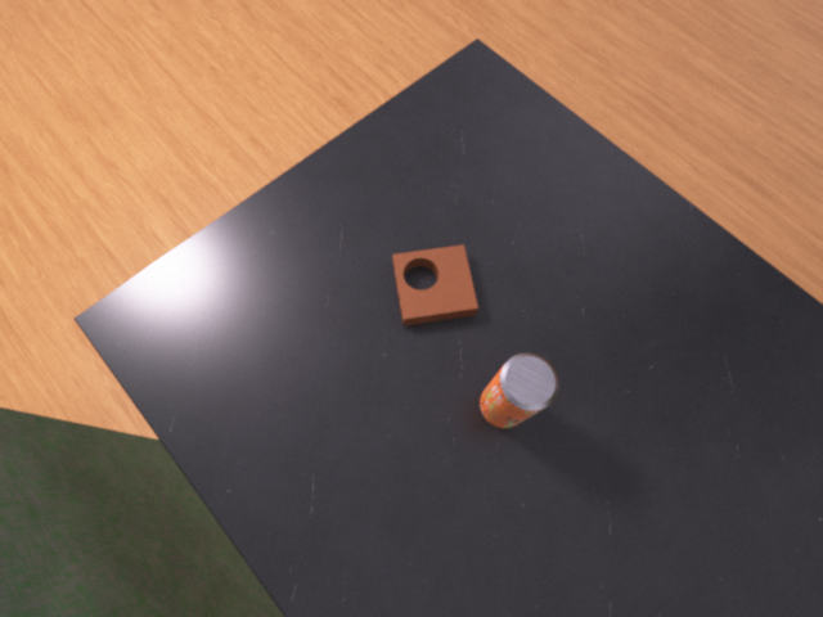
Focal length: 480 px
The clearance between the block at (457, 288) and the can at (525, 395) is 8.8 cm.
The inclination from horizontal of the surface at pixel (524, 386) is 0 degrees.
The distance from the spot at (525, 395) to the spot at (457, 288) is 19.2 cm.
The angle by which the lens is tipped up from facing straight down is 21 degrees.
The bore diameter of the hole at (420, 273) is 4.4 cm.
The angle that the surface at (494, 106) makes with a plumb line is 90 degrees.
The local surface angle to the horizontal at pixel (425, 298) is 0 degrees.
